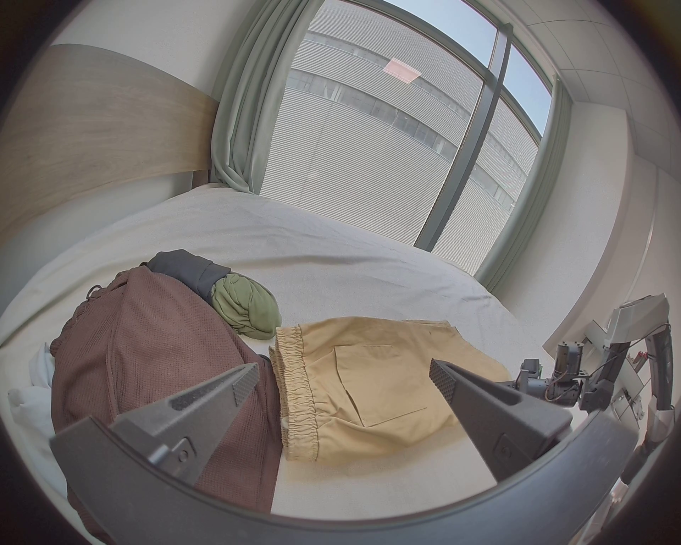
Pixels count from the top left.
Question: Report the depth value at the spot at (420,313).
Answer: Approximately 19.4 inches.

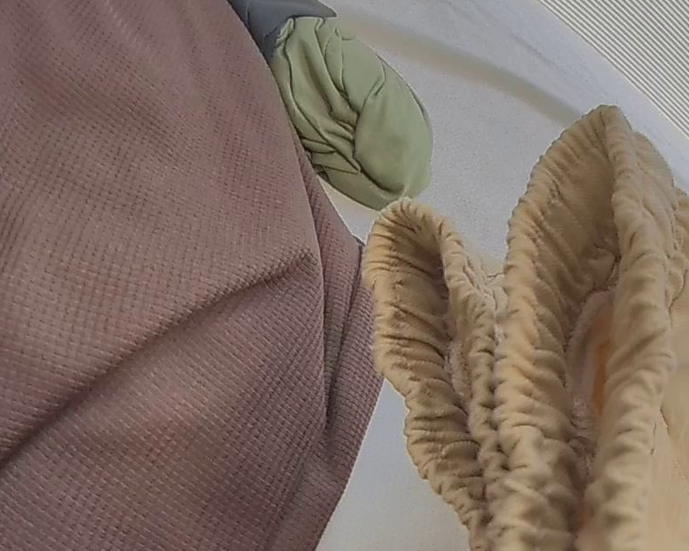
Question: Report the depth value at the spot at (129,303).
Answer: Approximately 5.5 inches.

